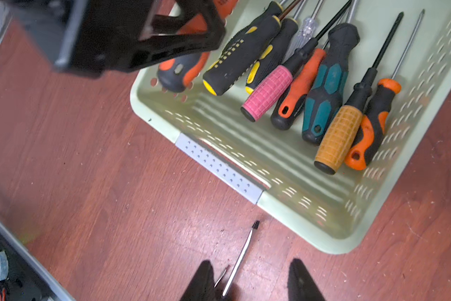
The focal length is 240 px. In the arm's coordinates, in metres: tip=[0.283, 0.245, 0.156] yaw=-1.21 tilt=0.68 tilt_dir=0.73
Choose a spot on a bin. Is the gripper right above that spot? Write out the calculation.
Bin: at (292, 213)
Where the gripper would land: (299, 220)
Gap right in the image ≈ 0.005 m (as if seen from straight overhead; perspective puts the point's pixel left of the landing spot)
Gap up in the image ≈ 0.015 m
Image right, in the arm's axes = (cos(yaw), sin(yaw)) = (cos(-1.21), sin(-1.21)) = (0.353, -0.936)
Image up, in the arm's axes = (-sin(yaw), cos(yaw)) = (0.936, 0.353)
Move = gap right × image right + gap up × image up = 0.005 × (0.353, -0.936) + 0.015 × (0.936, 0.353) = (0.016, 0.001) m
New position = tip + move = (0.283, 0.245) + (0.016, 0.001) = (0.299, 0.246) m
Distance to move = √(0.016² + 0.001²) = 0.016 m
Lined up (within 0.02 m)? 0.016 < 0.02, so yes
